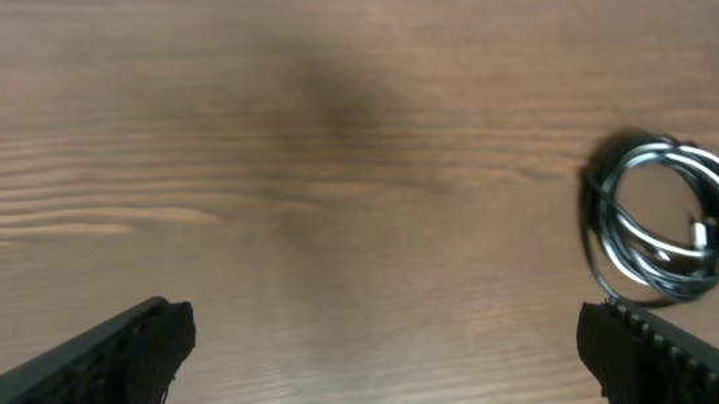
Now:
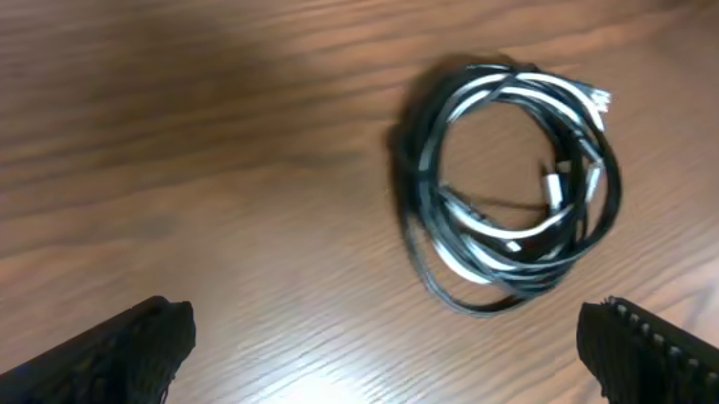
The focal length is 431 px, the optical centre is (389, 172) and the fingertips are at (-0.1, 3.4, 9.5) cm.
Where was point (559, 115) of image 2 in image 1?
[710, 180]
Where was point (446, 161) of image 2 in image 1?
[620, 195]
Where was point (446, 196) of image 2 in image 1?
[618, 209]
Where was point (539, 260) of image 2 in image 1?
[684, 275]
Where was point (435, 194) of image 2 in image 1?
[611, 207]
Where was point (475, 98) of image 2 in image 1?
[646, 156]
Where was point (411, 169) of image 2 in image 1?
[596, 188]
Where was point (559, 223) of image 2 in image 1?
[702, 258]
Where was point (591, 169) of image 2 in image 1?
out of view
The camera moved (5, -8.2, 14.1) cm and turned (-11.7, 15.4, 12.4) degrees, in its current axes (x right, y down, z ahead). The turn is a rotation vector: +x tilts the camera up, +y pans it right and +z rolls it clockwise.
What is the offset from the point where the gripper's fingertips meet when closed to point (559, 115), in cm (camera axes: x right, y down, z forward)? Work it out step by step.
In image 1: (710, 180)
Lens distortion: small
Corrected for the turn = (710, 180) rotated by (11.7, -15.4, -12.4) degrees = (550, 46)
Shift in y = 46 - 115 = -69 px
Pixels from centre = 46 - 172 = -126 px
Depth = (focal length · move down - pixels from centre · move ahead) / shift = (431 · (-8.2) - (-126) · 14.1) / (-69) = (-3534.2 - (-1776.6)) / (-69) = -1757.6 / (-69) = 25.5 cm
Right of the camera = (x - centre x) · depth / focal length = (559 - 389) · 25.5 / 431 = 10.1 cm
Down from the camera = (y - centre y) · depth / focal length = (115 - 172) · 25.5 / 431 = -3.4 cm
From the fingertips = (right, down, depth) - fingertips = (10.1, -3.4, 25.5) - (-0.1, 3.4, 9.5) = (10.2, -6.8, 16.0) cm
Between the fingers? no
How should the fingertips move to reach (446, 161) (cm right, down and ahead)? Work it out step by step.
In image 1: (620, 195)
Lens distortion: small
Corrected for the turn = (620, 195) rotated by (11.7, -15.4, -12.4) degrees = (481, 74)
Shift in y = 74 - 161 = -87 px
Pixels from centre = 74 - 172 = -98 px
Depth = (focal length · move down - pixels from centre · move ahead) / shift = (431 · (-8.2) - (-98) · 14.1) / (-87) = (-3534.2 - (-1381.8)) / (-87) = -2152.4 / (-87) = 24.7 cm
Right of the camera = (x - centre x) · depth / focal length = (446 - 389) · 24.7 / 431 = 3.3 cm
Down from the camera = (y - centre y) · depth / focal length = (161 - 172) · 24.7 / 431 = -0.6 cm
From the fingertips = (right, down, depth) - fingertips = (3.3, -0.6, 24.7) - (-0.1, 3.4, 9.5) = (3.4, -4.0, 15.2) cm
Between the fingers? no
